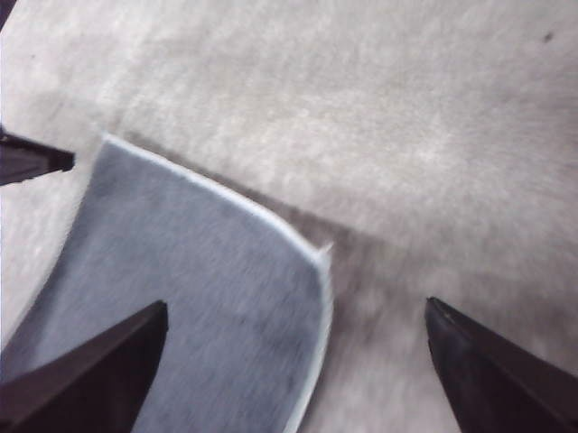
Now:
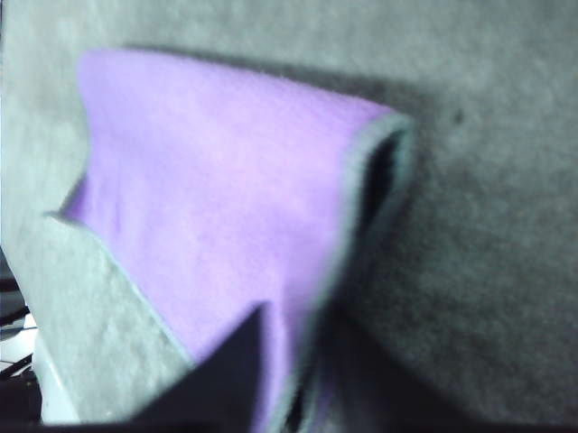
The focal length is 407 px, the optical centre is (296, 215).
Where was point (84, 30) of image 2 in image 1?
[23, 239]
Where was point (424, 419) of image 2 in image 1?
on the gripper
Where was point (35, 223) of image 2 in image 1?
out of view
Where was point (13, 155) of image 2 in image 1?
out of view
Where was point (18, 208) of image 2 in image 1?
out of view
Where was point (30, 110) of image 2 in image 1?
out of view
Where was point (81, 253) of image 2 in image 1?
out of view
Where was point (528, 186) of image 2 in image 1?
out of view
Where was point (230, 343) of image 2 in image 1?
on the gripper
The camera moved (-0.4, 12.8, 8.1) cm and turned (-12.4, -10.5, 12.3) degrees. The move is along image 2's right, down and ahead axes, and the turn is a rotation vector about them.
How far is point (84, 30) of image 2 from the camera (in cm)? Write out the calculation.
Same point in image 1: (23, 239)
Lens distortion: small
Without the rotation = (23, 239) rotated by (12.4, 10.5, -12.3) degrees = (122, 198)
Parallax in y = 198 - 30 = 168 px
Pixels from centre = 198 - 215 = -17 px
Depth = (focal length * move down - pixels from centre * move ahead) / parallax = (407 * 12.8 - (-17) * 8.1) / 168 = (5209.6 - (-137.7)) / 168 = 5347.3 / 168 = 31.8 cm
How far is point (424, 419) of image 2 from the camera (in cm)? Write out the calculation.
Same point in image 1: it moves with the camera, so can't triangulate
Depth ≈ 7.0 cm
